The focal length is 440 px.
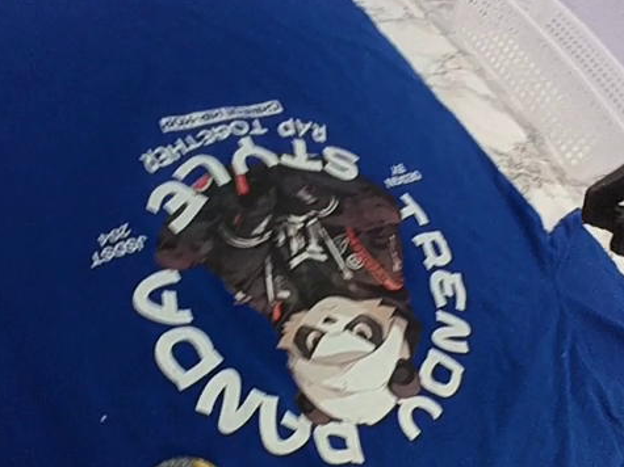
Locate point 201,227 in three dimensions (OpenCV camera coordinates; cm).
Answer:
(-6.3, -0.4, 25.0)

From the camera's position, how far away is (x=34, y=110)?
0.249 m

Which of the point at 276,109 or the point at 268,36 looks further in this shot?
the point at 268,36

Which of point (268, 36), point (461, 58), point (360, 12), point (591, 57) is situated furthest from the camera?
point (591, 57)

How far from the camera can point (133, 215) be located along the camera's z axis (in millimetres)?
236

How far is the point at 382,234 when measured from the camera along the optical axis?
11.75 inches

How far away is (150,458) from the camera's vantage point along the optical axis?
0.172 metres

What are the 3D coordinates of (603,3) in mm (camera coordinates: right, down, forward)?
(465, -376, 542)

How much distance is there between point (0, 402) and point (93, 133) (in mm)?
173

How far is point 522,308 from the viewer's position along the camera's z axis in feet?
1.018

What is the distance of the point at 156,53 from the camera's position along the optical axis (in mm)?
317

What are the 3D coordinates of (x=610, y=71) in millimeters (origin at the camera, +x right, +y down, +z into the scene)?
(457, -257, 549)

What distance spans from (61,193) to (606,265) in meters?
0.487

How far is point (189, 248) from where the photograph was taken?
23.9 centimetres

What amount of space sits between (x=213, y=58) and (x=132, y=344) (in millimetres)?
242

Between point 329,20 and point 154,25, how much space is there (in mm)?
188

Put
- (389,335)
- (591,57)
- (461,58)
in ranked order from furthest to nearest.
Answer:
(591,57) > (461,58) > (389,335)

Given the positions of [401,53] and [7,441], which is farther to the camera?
[401,53]

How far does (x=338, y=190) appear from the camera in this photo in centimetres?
30.6

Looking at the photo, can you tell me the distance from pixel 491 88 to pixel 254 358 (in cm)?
45.5

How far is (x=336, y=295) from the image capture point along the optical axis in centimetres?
25.9

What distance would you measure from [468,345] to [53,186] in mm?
277

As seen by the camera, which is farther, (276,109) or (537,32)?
(537,32)
